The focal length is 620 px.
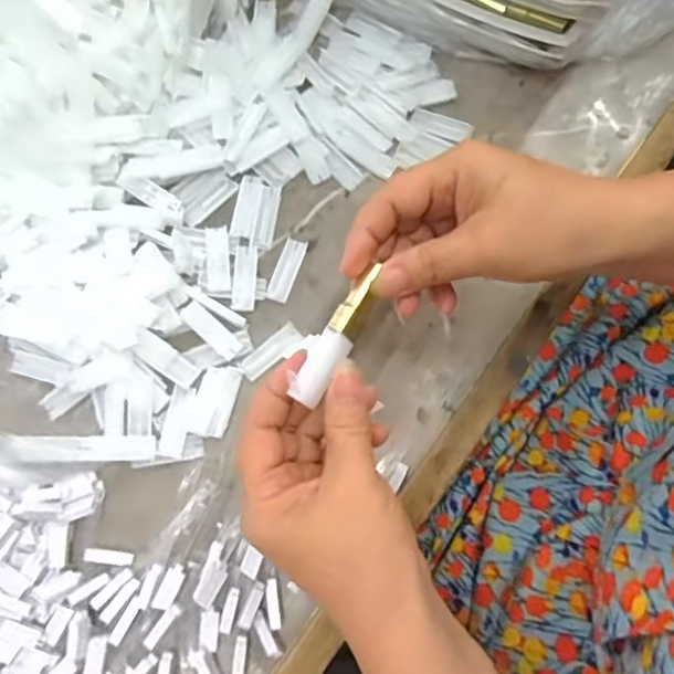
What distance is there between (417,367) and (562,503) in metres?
0.12

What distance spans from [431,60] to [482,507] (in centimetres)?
30.2

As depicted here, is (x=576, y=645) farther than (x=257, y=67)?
No

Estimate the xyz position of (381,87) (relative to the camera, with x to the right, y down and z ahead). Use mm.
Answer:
(29, -163, 406)

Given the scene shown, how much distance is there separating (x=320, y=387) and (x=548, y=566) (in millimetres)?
192

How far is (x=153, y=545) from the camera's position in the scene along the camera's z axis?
35.3cm

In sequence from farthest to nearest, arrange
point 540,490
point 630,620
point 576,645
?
1. point 540,490
2. point 576,645
3. point 630,620

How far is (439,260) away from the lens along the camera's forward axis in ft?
0.91

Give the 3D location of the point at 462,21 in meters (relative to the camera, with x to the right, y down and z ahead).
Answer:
(0.081, -0.204, 0.400)

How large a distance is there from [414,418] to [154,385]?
157mm

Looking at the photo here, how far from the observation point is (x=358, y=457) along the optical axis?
26.2 cm

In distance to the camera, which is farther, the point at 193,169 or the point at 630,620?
the point at 193,169

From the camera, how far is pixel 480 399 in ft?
1.15

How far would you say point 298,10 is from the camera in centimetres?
43.5

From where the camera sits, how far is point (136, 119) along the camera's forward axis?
15.32 inches

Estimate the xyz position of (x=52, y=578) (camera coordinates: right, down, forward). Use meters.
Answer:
(-0.158, 0.134, 0.343)

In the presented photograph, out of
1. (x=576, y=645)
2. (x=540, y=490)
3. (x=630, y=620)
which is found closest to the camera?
(x=630, y=620)

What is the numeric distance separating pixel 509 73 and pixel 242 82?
18.0cm

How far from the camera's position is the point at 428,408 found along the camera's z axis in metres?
0.37

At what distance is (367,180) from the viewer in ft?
1.33

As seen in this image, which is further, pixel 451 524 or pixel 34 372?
pixel 451 524

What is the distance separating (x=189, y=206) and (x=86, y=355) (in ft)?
0.38

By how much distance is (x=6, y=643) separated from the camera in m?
0.34
